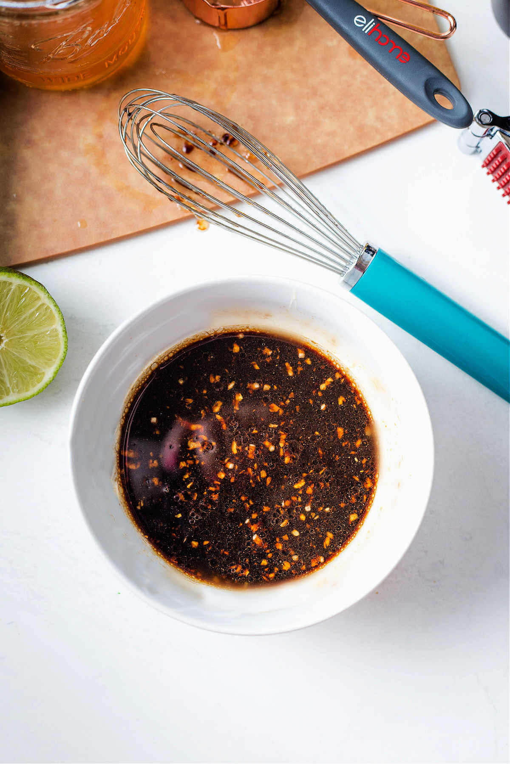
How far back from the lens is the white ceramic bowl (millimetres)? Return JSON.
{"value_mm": 315}
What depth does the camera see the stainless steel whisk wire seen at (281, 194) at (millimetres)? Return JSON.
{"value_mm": 333}
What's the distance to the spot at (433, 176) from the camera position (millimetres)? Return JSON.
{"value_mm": 335}
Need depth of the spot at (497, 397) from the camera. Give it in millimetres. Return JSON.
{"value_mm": 331}
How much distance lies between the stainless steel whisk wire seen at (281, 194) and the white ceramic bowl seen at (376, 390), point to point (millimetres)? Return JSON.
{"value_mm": 93}
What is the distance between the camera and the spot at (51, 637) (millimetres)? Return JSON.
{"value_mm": 327}
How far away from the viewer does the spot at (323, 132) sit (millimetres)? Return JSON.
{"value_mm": 331}
